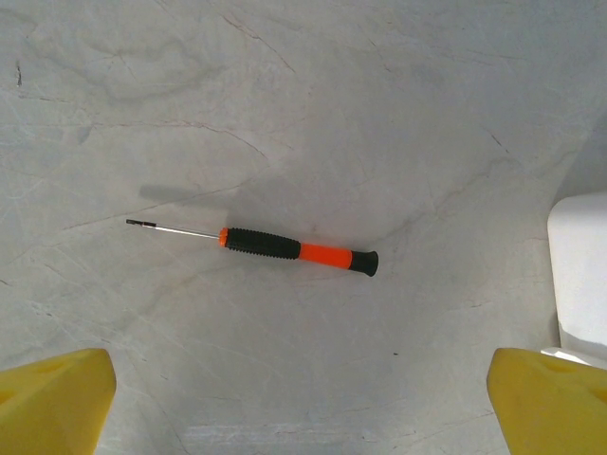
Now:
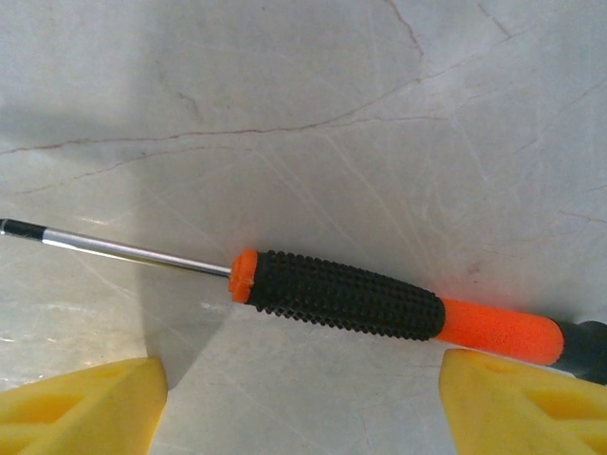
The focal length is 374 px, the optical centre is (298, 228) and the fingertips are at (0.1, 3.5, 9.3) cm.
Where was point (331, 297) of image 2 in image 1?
[255, 243]
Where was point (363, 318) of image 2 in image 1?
[269, 251]
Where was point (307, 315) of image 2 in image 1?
[247, 250]
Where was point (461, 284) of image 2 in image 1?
[310, 236]
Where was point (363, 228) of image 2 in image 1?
[264, 220]
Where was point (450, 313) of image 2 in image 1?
[303, 248]
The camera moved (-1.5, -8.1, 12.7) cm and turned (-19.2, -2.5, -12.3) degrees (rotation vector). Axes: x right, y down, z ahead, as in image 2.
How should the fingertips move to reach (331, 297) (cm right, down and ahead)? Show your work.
Match in image 1: (255, 243)
Lens distortion: small
Without the rotation = (255, 243) rotated by (19.2, 2.5, 12.3) degrees = (281, 107)
Parallax in y = 107 - 297 = -190 px
Pixels from centre = 107 - 228 = -121 px
Depth = (focal length * move down - pixels from centre * move ahead) / parallax = (374 * (-8.1) - (-121) * 12.7) / (-190) = (-3029.4 - (-1536.7)) / (-190) = -1492.7 / (-190) = 7.9 cm
Right of the camera = (x - centre x) * depth / focal length = (331 - 298) * 7.9 / 374 = 0.7 cm
Down from the camera = (y - centre y) * depth / focal length = (297 - 228) * 7.9 / 374 = 1.5 cm
From the fingertips = (right, down, depth) - fingertips = (0.7, 1.5, 7.9) - (0.1, 3.5, 9.3) = (0.6, -2.0, -1.4) cm
Would the fingertips close on that exact spot? no
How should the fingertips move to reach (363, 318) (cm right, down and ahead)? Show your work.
Match in image 1: (269, 251)
Lens distortion: small
Without the rotation = (269, 251) rotated by (19.2, 2.5, 12.3) degrees = (294, 119)
Parallax in y = 119 - 318 = -199 px
Pixels from centre = 119 - 228 = -109 px
Depth = (focal length * move down - pixels from centre * move ahead) / parallax = (374 * (-8.1) - (-109) * 12.7) / (-199) = (-3029.4 - (-1384.3)) / (-199) = -1645.1 / (-199) = 8.3 cm
Right of the camera = (x - centre x) * depth / focal length = (363 - 298) * 8.3 / 374 = 1.4 cm
Down from the camera = (y - centre y) * depth / focal length = (318 - 228) * 8.3 / 374 = 2.0 cm
From the fingertips = (right, down, depth) - fingertips = (1.4, 2.0, 8.3) - (0.1, 3.5, 9.3) = (1.3, -1.5, -1.0) cm
Would the fingertips close on that exact spot? maybe
